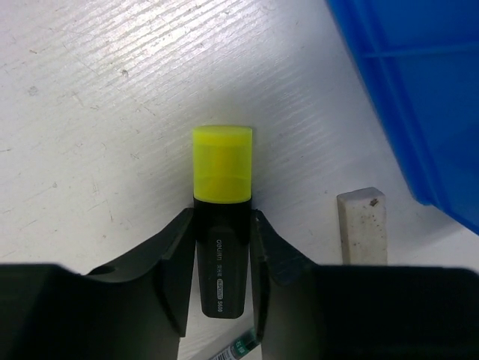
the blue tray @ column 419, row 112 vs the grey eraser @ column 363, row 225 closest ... The blue tray
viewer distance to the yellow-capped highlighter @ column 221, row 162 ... 0.124 m
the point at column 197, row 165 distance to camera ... 0.130 m
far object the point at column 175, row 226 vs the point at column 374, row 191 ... The point at column 374, row 191
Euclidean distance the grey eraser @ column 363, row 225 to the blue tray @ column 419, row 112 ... 0.060 m
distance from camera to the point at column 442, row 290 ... 0.032 m
